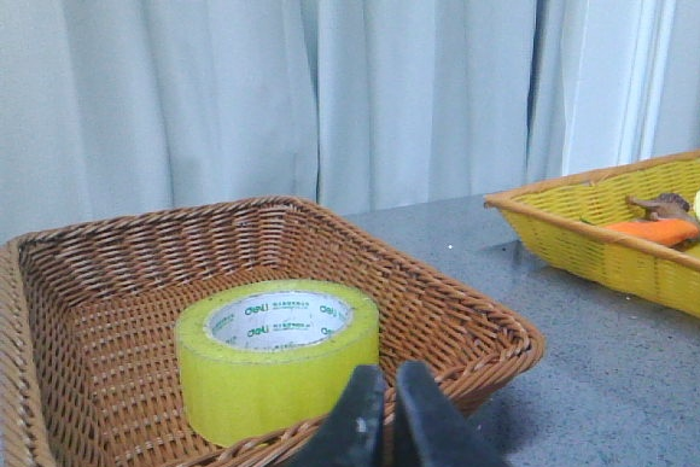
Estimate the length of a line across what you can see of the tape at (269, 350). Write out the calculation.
Real span ≈ 10.5 cm
Opposite edges: (181, 382), (376, 321)
Apparent span = sqrt((376 - 181)^2 + (382 - 321)^2) = 204 px
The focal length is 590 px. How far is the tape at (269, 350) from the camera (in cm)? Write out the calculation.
Distance from the camera = focal length * real span / apparent span = 590 * 10.5 / 204 = 30.4 cm
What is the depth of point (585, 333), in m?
0.45
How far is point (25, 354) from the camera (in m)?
0.28
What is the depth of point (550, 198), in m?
0.60
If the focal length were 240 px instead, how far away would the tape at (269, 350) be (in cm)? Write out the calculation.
Distance from the camera = focal length * real span / apparent span = 240 * 10.5 / 204 = 12.4 cm
